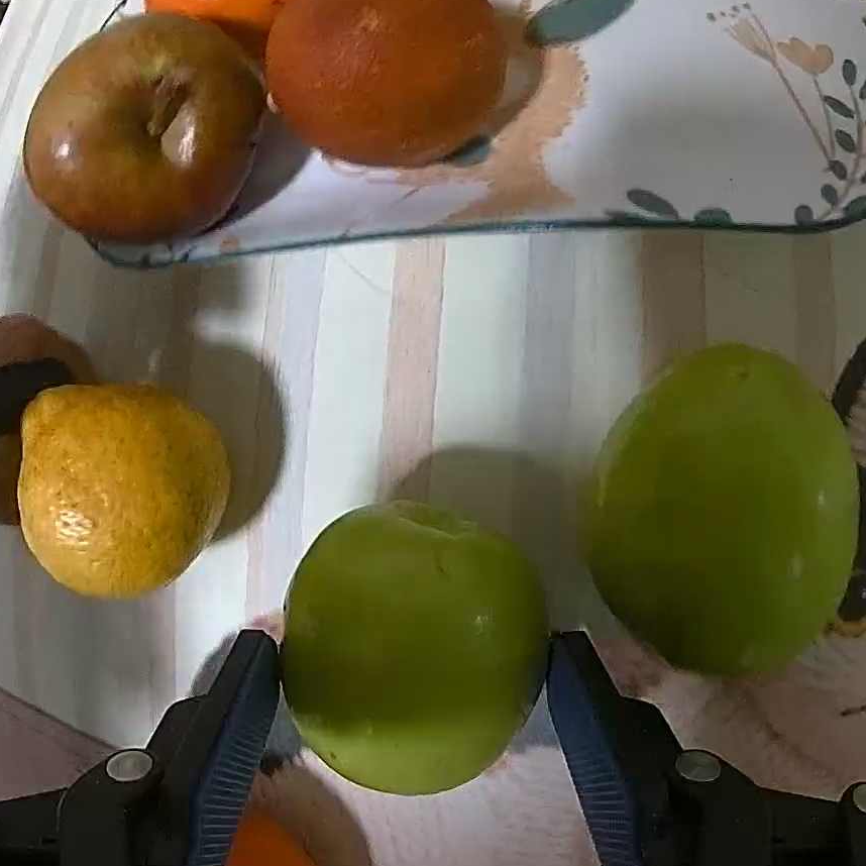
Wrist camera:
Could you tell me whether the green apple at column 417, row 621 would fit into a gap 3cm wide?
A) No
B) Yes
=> A
